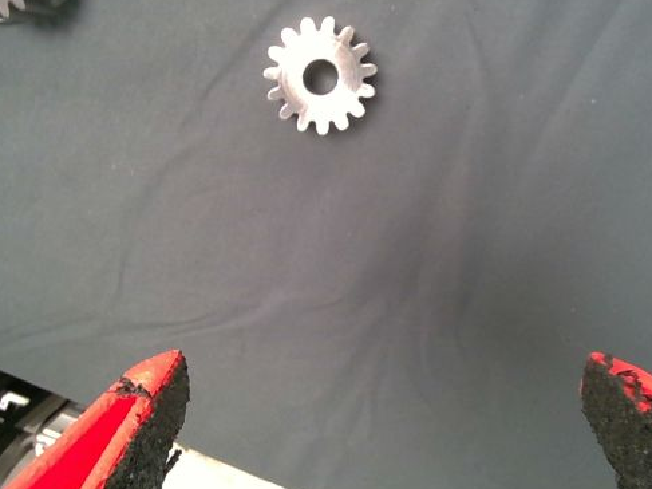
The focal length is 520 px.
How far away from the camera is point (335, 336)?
30.1 cm

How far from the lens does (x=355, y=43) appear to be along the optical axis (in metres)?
0.246

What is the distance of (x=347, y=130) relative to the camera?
10.23 inches

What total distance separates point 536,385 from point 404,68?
0.646 feet

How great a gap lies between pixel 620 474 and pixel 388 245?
19.7 cm

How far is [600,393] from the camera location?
0.299 feet

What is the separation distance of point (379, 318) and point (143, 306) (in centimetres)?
13.7

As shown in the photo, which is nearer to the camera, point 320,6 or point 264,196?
point 320,6

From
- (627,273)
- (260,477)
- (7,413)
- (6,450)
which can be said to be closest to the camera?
(627,273)

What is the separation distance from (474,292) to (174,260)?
0.554 ft

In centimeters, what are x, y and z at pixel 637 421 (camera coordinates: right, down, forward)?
(5.0, 2.8, 8.0)

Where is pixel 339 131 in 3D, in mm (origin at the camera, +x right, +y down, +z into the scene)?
(7, -57, 260)

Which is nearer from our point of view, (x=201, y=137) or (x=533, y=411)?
(x=201, y=137)

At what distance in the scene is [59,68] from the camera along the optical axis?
260 millimetres

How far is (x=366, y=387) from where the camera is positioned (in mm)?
311

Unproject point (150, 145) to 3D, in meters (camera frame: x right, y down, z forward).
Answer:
(-0.092, -0.052, 0.270)

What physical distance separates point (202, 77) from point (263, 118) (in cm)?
3.6

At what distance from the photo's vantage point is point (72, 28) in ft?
0.829

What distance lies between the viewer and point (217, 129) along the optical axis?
0.265 metres

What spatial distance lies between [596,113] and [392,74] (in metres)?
0.103

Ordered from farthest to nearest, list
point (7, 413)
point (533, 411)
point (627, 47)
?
point (7, 413) → point (533, 411) → point (627, 47)

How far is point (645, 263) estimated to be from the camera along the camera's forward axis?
0.272 meters
